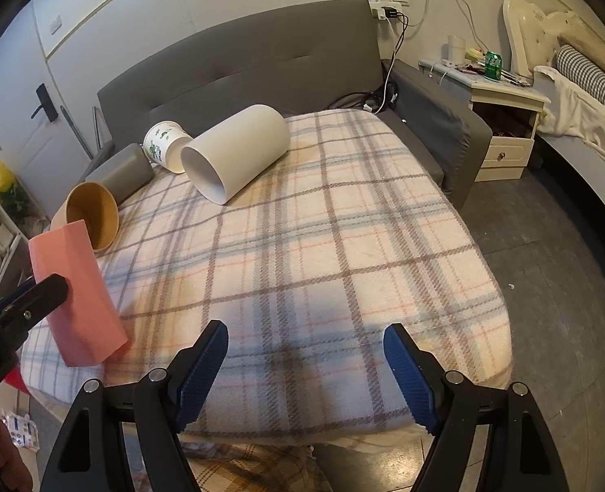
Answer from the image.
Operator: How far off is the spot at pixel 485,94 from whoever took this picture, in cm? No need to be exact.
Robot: 56 cm
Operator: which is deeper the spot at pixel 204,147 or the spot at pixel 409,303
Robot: the spot at pixel 204,147
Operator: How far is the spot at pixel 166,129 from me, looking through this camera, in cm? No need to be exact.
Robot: 29 cm
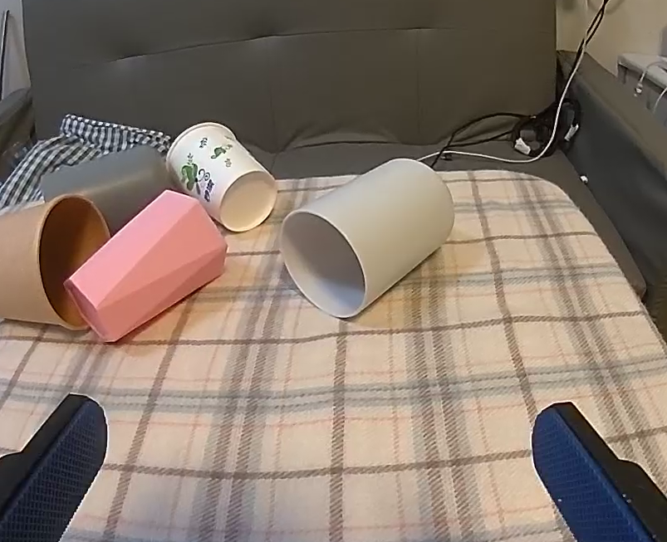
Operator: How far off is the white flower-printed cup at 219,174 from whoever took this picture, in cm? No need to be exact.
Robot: 37 cm
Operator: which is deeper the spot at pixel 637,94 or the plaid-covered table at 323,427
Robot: the spot at pixel 637,94
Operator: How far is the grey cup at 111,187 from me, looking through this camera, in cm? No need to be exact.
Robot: 37 cm
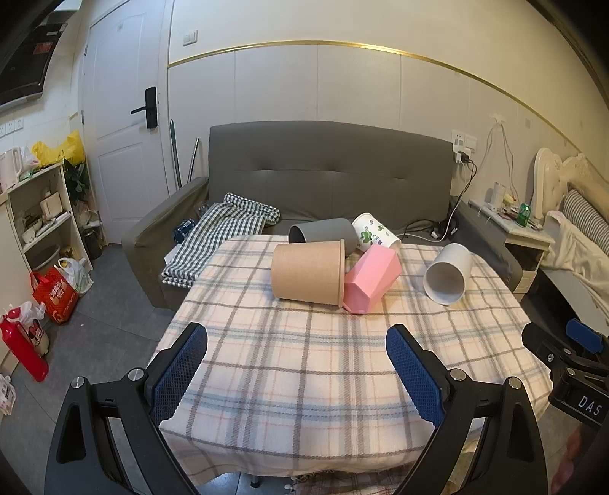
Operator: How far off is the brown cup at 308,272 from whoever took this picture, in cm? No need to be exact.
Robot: 27 cm
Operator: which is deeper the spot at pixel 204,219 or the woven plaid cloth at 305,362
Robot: the spot at pixel 204,219
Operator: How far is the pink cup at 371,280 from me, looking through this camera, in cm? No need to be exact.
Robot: 28 cm
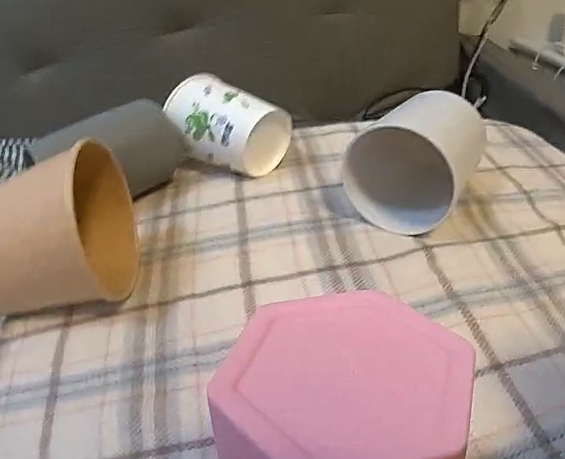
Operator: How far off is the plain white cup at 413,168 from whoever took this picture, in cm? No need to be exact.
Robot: 29 cm
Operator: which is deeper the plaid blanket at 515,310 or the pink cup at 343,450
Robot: the plaid blanket
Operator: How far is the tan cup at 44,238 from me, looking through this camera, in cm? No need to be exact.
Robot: 21 cm
